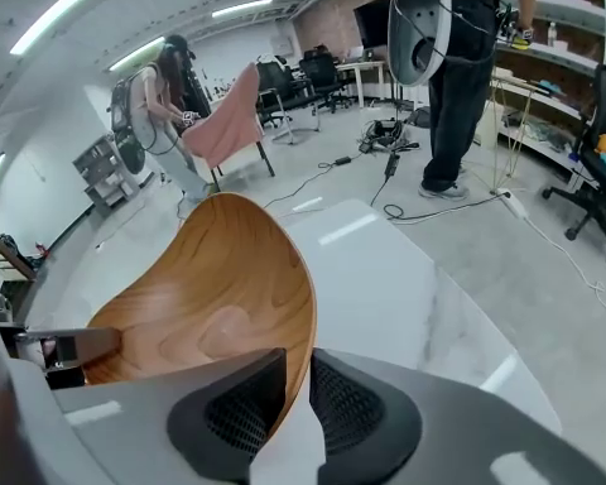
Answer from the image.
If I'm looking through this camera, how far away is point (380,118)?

220.2 centimeters

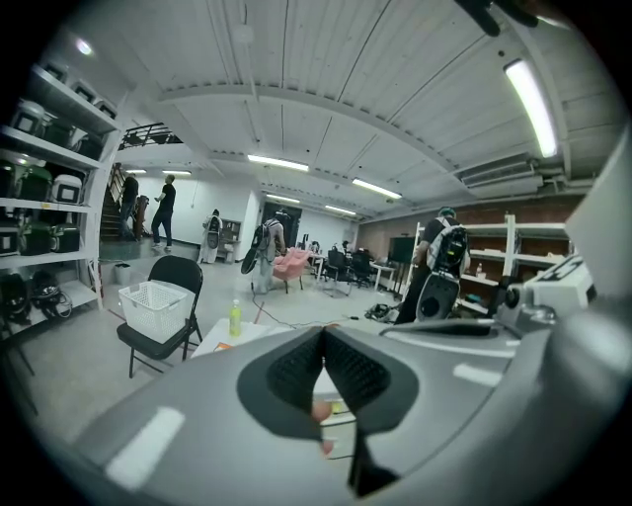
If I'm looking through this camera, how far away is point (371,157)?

254.0 centimeters

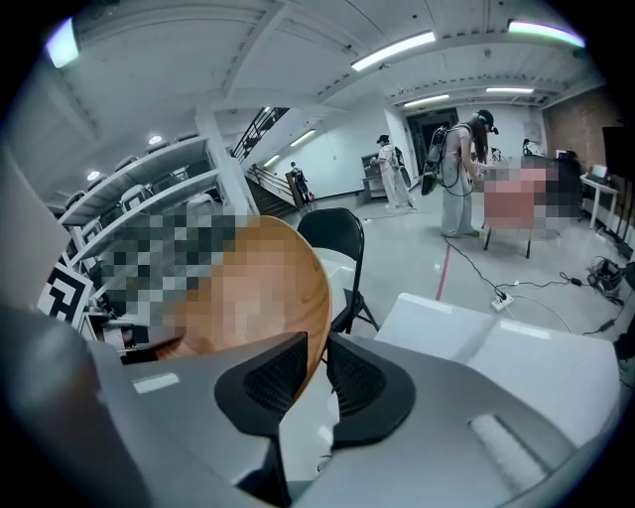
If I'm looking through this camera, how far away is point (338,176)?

450.0 centimeters

